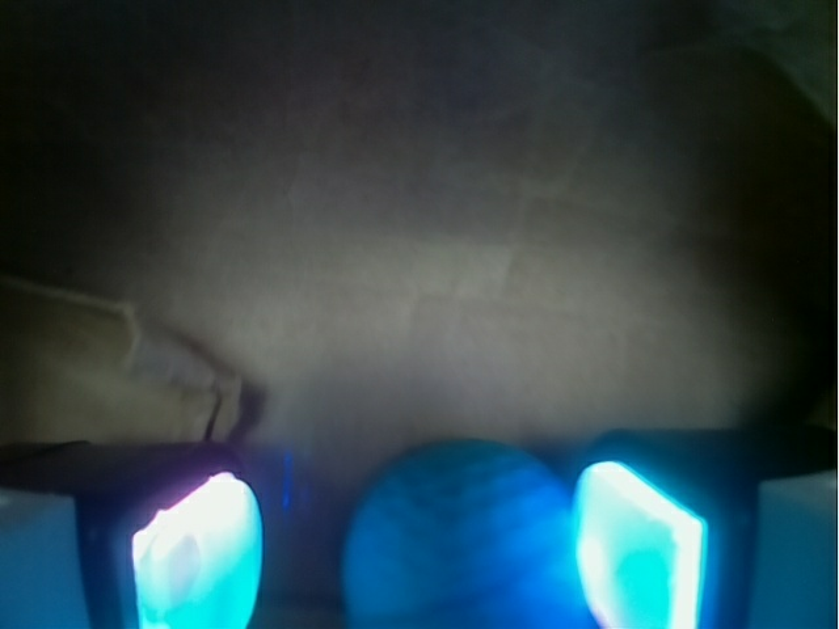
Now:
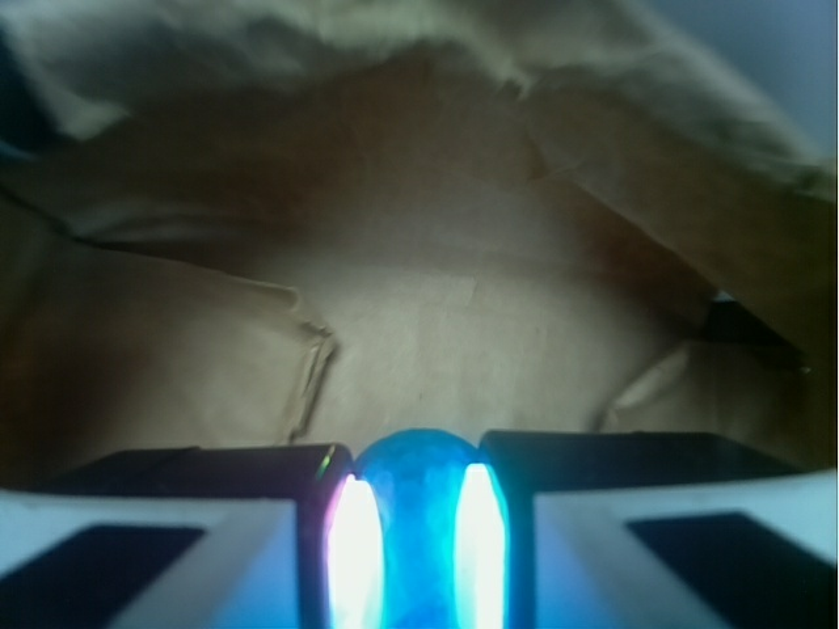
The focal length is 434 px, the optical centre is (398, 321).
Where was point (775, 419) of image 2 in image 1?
out of view
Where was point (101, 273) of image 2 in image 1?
out of view
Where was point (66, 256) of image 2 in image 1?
out of view
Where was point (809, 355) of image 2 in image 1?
out of view
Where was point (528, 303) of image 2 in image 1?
[600, 291]
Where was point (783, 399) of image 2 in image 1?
out of view
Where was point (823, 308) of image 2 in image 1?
out of view
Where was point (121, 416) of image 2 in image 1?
out of view
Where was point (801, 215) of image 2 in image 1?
out of view
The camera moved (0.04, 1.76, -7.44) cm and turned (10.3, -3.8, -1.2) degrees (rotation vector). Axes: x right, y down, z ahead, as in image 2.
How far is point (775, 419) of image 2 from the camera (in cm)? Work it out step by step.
In image 1: out of view, so can't triangulate
Depth ≈ 14.1 cm
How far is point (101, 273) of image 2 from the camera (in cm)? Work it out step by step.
In image 1: out of view, so can't triangulate
Depth ≈ 15.0 cm
